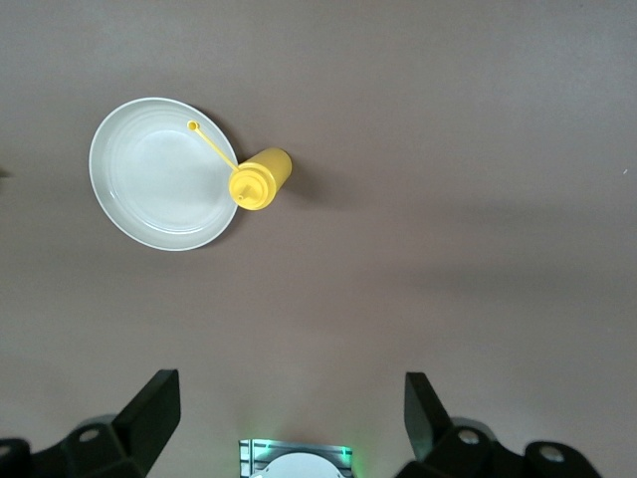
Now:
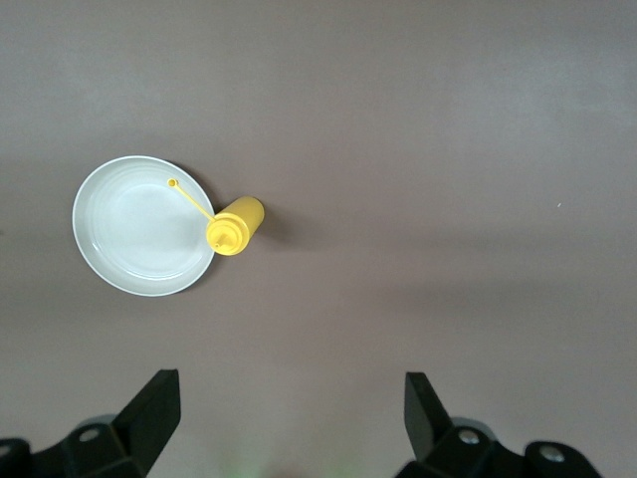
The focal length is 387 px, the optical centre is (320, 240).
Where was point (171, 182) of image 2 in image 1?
[192, 125]
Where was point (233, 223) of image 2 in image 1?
[258, 174]
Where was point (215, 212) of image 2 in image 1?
[239, 162]
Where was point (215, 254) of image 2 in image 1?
[238, 208]
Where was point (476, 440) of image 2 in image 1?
on the gripper
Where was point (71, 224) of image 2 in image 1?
[87, 170]
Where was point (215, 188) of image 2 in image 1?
[239, 137]
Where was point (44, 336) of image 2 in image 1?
[64, 285]
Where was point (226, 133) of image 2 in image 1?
[253, 75]
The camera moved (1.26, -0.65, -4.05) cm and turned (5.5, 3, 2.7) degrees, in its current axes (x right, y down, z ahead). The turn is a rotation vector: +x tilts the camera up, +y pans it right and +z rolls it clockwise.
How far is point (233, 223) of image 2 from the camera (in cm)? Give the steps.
Match in image 1: (258, 174)
Lens distortion: small
With the camera's turn undone = (258, 174) rotated by (-5.5, -3, -2.7) degrees = (236, 215)
Parallax in y = 215 − 223 = -8 px, too small to triangulate
Depth by eye ≈ 40.7 cm
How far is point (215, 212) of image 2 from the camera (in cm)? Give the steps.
Match in image 1: (239, 162)
Lens distortion: small
With the camera's turn undone = (239, 162) rotated by (-5.5, -3, -2.7) degrees = (216, 204)
Parallax in y = 204 − 212 = -8 px, too small to triangulate
Depth by eye ≈ 54.9 cm
